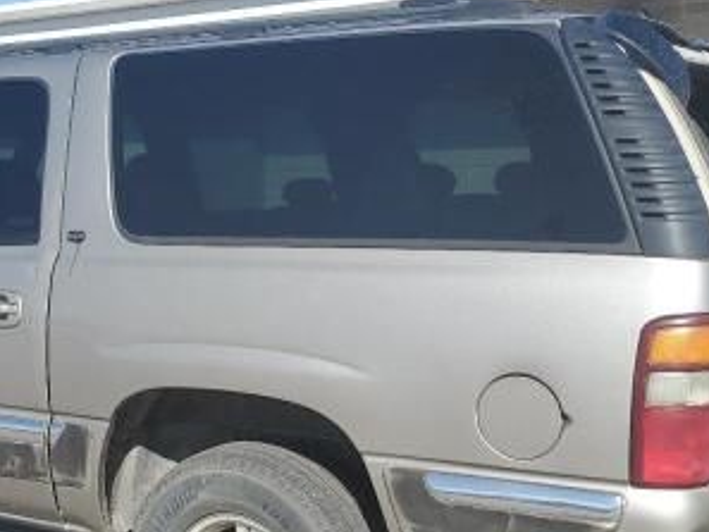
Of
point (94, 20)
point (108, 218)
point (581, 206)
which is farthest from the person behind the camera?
point (94, 20)

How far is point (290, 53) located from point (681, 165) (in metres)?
1.17

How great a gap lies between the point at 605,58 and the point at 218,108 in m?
1.17

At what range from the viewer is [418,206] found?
3267 mm

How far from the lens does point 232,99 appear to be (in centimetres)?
367

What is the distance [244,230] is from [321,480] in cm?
75

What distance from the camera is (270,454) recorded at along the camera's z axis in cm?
343

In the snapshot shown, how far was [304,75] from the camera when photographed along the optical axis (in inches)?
139

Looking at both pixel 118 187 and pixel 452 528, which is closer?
pixel 452 528

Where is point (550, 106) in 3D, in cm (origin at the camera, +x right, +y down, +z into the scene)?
(48, -40, 316)

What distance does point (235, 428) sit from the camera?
3.64 metres

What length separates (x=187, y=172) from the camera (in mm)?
3690

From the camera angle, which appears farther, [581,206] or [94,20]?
[94,20]

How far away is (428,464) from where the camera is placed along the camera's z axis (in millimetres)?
3123

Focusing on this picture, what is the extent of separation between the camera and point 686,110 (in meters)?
3.26

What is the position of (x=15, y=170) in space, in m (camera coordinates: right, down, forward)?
(-1.11, -0.32, 3.96)

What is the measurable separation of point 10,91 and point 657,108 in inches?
83.2

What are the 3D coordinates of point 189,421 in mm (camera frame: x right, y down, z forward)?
(-503, 474, 3699)

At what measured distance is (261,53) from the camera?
143 inches

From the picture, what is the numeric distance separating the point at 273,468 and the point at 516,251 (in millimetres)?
912

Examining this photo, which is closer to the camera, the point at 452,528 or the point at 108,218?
the point at 452,528

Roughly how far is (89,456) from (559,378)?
1.50 metres

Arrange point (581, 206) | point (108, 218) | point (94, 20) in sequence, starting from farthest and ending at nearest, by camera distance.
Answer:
point (94, 20), point (108, 218), point (581, 206)
